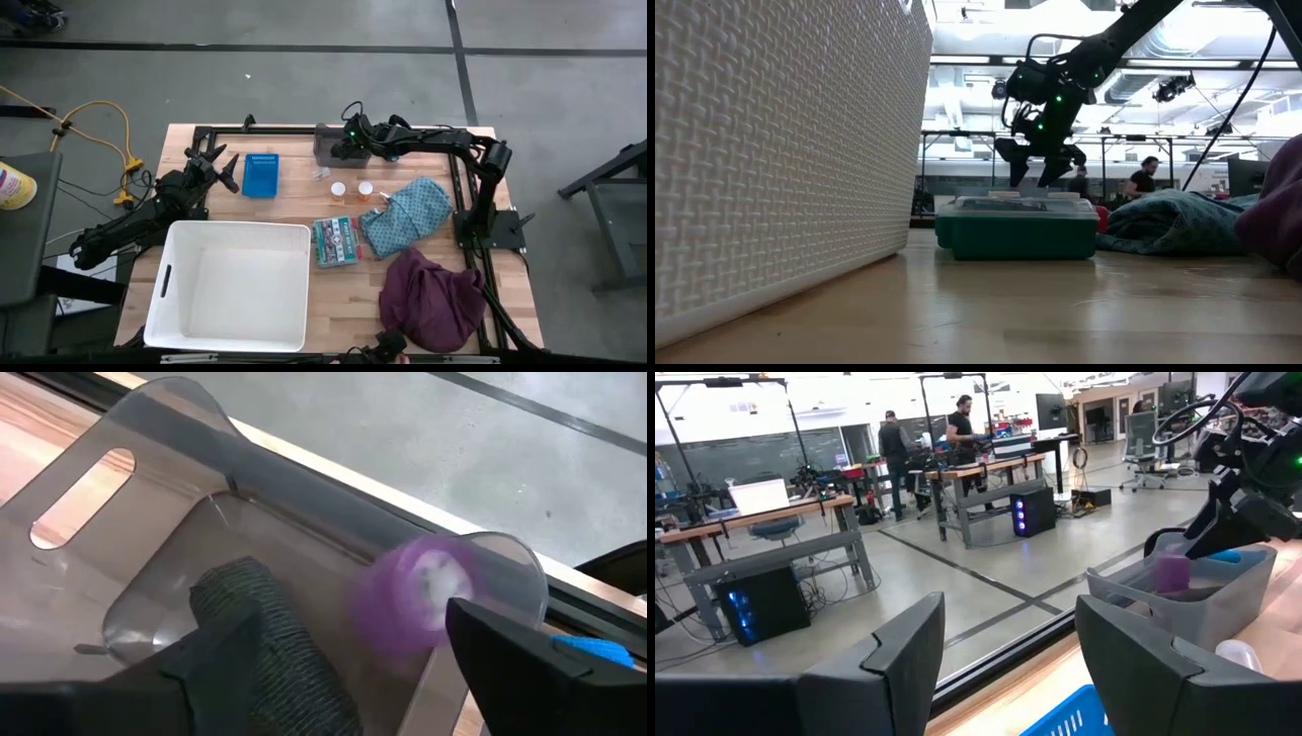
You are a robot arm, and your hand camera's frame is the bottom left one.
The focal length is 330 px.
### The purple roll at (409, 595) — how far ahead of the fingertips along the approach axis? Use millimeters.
Projected onto the approach axis, the distance from the fingertips to the purple roll at (409, 595) comes to 33 millimeters.

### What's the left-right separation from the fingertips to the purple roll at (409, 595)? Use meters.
With respect to the gripper tips, the lateral displacement of the purple roll at (409, 595) is 0.024 meters right.

